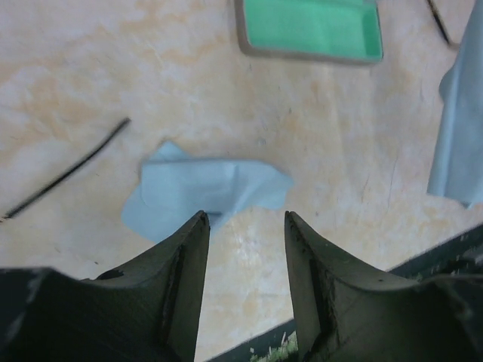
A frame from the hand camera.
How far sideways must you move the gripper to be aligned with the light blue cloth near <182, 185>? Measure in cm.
Left by 5.1 cm.
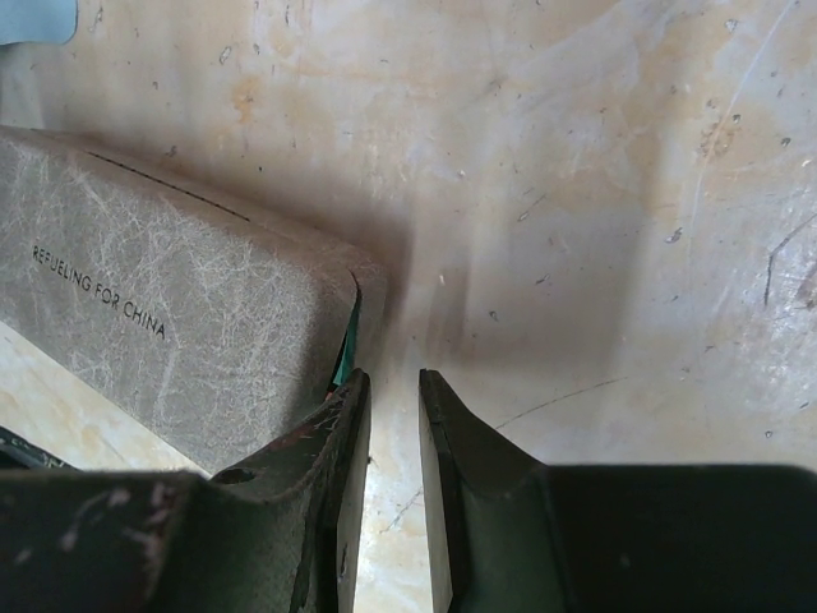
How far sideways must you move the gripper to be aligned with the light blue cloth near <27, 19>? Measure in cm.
Left by 14.0 cm.
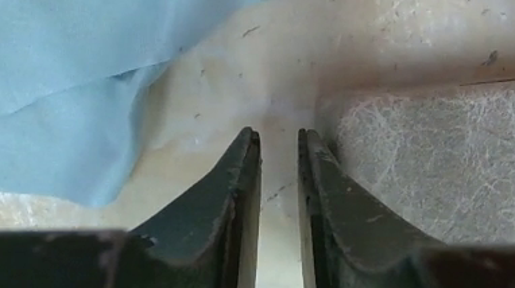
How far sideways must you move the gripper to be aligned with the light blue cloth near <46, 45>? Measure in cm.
Left by 6.5 cm.
